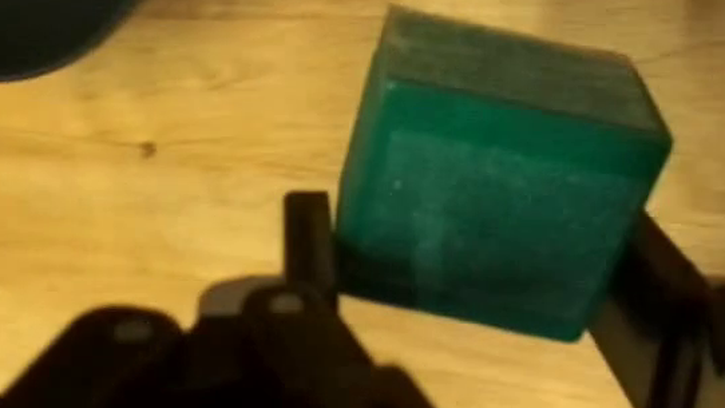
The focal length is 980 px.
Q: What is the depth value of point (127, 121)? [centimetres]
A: 34.9 centimetres
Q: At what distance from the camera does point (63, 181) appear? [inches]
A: 14.8 inches
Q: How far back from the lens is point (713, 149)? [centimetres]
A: 27.7 centimetres
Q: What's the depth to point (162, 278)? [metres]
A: 0.383 metres
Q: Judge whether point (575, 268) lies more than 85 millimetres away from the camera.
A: yes
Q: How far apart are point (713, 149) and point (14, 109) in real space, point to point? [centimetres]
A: 24.7 centimetres
